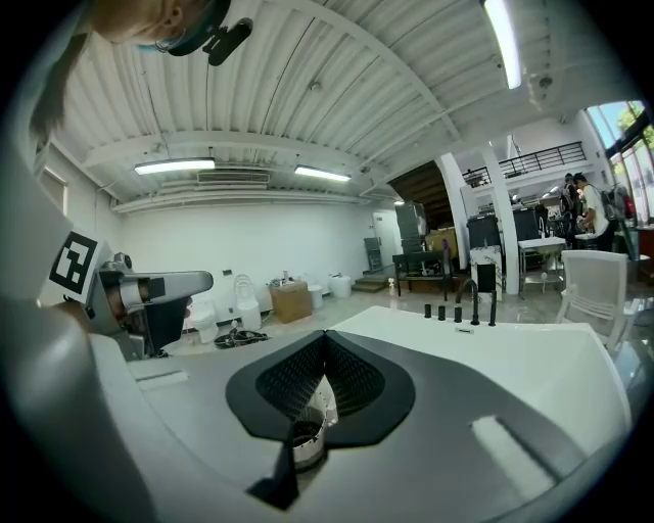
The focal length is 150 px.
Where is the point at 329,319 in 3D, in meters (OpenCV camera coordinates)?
(0.022, 1.082, 2.489)

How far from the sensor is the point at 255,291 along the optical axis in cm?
301.0

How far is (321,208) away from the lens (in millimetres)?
4073

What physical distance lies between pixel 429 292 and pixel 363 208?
10.946 ft

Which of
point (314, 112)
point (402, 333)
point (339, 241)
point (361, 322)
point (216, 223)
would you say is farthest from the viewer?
point (339, 241)

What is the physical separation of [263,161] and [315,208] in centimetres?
184.9

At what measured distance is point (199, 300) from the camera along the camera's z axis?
7.376 ft

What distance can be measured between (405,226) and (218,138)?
12.532 ft

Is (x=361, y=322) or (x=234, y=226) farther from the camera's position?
(x=234, y=226)

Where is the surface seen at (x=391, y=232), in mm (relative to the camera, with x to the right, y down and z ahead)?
(2485, -891, 5745)

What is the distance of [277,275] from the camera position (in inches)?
129.62

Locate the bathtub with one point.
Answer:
(511, 359)

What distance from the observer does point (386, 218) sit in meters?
5.659

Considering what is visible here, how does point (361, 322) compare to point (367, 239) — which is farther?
point (367, 239)

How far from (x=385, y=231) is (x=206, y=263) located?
216.42 inches

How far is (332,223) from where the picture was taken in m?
4.222

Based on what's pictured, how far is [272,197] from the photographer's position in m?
2.987

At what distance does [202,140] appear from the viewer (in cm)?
129.4
